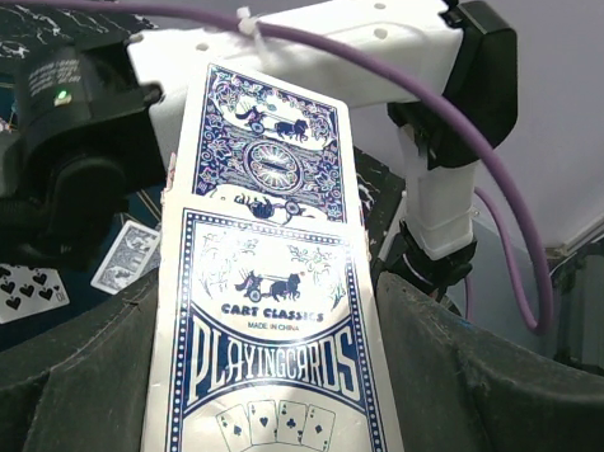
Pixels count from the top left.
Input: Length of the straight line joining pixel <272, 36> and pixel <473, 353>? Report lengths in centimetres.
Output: Close to 21.8 cm.
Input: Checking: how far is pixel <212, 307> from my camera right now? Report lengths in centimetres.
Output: Its depth is about 12.8 cm.
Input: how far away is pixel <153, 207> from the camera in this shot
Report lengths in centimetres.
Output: 59.6 cm from the camera.
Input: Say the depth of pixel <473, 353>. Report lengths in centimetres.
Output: Close to 8.6 cm.
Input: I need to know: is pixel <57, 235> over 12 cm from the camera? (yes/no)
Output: yes
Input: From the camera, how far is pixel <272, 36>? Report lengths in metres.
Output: 0.261 m, roughly.
